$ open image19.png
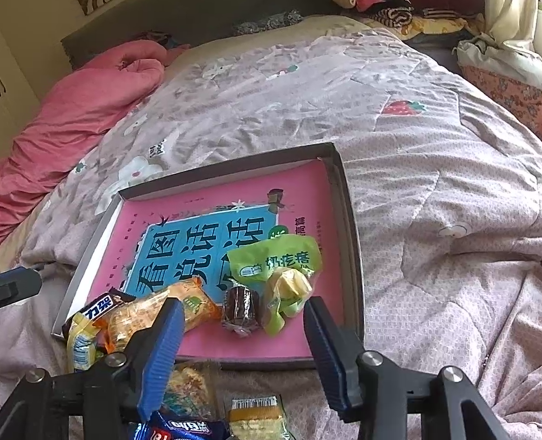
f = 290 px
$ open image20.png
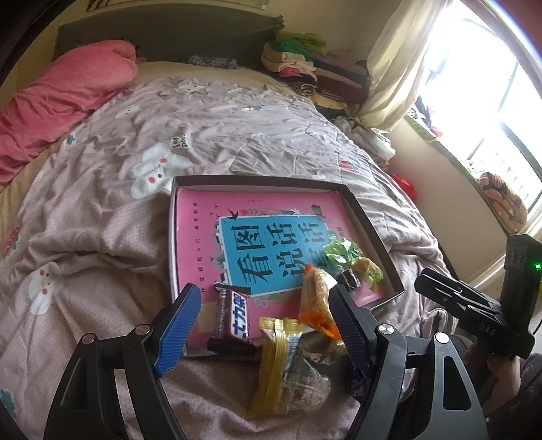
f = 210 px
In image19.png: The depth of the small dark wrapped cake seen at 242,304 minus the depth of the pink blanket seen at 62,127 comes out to -40.6 centimeters.
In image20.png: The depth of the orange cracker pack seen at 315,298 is 18.6 centimeters.
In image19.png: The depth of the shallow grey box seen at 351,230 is 22.9 centimeters.
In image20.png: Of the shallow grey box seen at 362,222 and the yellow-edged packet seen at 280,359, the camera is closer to the yellow-edged packet.
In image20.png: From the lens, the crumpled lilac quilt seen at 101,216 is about 19.9 centimeters away.
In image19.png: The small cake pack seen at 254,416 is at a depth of 15.2 centimeters.
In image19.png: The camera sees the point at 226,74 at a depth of 73.9 centimeters.
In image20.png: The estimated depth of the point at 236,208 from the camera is 29.5 centimeters.
